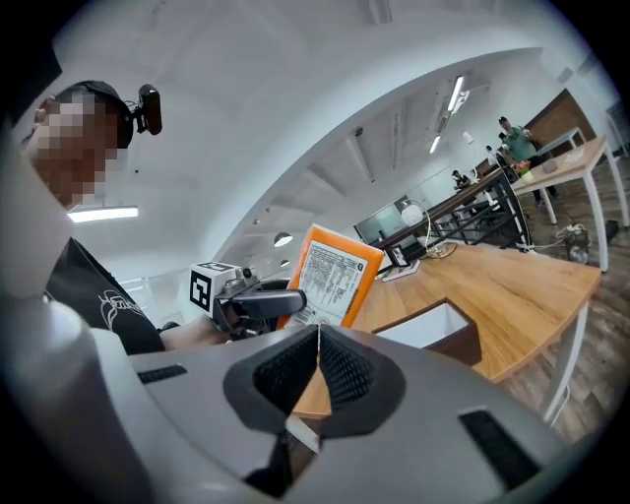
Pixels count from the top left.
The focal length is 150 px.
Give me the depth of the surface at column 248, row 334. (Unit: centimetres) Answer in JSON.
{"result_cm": 20.1}
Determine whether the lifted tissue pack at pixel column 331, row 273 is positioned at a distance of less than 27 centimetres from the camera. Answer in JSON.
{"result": true}
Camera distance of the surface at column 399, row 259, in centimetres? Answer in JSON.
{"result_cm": 92.9}
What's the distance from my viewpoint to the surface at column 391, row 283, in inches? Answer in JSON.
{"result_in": 33.4}
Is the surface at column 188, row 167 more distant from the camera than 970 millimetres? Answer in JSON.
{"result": true}
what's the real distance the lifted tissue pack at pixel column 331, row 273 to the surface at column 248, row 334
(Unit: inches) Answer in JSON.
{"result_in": 6.4}
